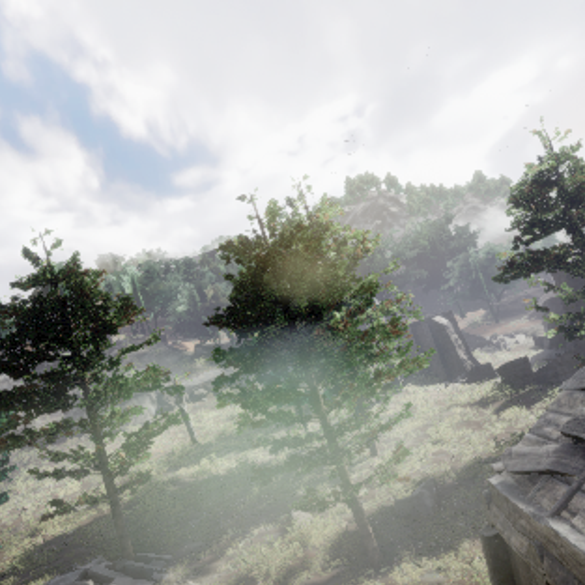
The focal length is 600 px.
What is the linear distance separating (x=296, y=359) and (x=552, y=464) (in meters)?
8.00

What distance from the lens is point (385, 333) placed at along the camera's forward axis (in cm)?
1400

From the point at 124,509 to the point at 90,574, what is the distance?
944 centimetres

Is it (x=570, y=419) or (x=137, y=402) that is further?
(x=137, y=402)

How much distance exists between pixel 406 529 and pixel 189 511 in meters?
10.2

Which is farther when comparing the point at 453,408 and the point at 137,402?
the point at 137,402

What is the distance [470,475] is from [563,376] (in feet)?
45.5

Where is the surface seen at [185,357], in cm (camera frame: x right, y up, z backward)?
(-1409, -900, -7951)

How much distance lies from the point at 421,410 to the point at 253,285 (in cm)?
1753

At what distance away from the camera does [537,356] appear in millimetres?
40612

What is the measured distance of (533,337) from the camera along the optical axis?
4674 cm

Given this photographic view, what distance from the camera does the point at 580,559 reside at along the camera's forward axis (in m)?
5.64

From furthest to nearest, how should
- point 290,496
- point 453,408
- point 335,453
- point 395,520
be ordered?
point 453,408 > point 290,496 > point 395,520 > point 335,453

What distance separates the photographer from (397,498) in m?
19.7

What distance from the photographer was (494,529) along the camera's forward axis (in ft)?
30.8

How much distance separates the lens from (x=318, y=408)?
50.4 feet

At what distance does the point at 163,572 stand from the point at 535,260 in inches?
655

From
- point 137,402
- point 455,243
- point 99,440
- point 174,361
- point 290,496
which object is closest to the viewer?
point 99,440

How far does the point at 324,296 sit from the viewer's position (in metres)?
14.0

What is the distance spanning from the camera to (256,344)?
3195cm

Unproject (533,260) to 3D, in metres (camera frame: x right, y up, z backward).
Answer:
(8.92, 1.09, -22.00)

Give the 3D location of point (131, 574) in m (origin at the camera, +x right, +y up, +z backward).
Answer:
(-4.92, -8.73, -18.13)

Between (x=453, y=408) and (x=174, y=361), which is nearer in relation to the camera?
(x=453, y=408)
